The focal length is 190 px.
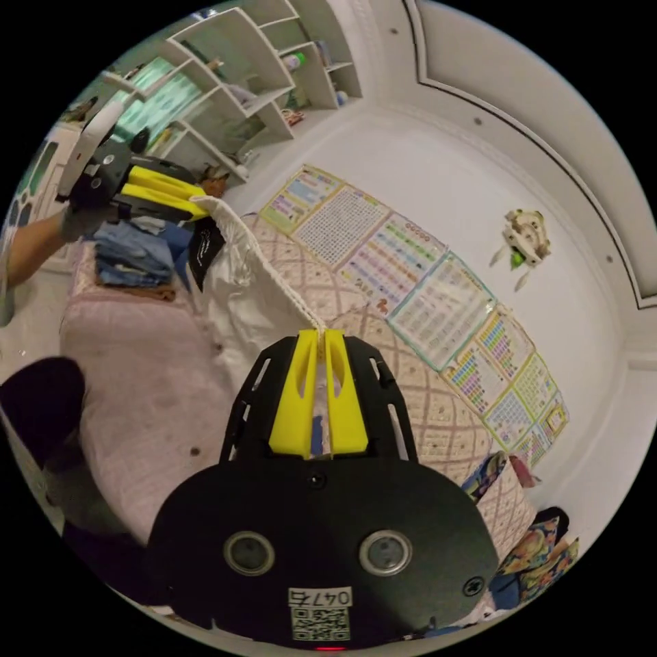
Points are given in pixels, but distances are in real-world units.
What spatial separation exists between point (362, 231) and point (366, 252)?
17.0 cm

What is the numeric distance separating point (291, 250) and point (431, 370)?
933 millimetres

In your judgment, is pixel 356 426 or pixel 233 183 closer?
pixel 356 426

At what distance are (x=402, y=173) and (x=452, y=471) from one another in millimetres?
1923

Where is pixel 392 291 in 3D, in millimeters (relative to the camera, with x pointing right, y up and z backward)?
(389, 266, -1158)

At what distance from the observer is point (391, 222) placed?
116.5cm

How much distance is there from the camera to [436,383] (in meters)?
0.769

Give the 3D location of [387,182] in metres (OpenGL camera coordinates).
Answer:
(0.433, 1.147, -1.162)

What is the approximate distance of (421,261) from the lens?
1.108 m

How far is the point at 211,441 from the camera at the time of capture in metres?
0.470

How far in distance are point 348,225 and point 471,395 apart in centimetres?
142.3

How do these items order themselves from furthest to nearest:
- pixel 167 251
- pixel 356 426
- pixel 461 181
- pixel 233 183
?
pixel 233 183
pixel 461 181
pixel 167 251
pixel 356 426

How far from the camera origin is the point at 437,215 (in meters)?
1.063

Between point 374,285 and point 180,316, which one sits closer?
point 180,316

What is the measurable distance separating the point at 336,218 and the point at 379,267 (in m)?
0.510

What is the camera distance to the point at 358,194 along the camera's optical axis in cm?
123.3

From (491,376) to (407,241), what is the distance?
41.26 inches

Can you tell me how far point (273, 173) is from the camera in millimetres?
1339

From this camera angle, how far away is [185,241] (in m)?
0.987

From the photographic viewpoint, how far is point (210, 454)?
433mm

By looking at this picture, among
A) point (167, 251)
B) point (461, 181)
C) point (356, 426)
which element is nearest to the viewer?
point (356, 426)

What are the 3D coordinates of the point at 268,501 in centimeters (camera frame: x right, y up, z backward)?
(-1.7, -4.5, -3.8)
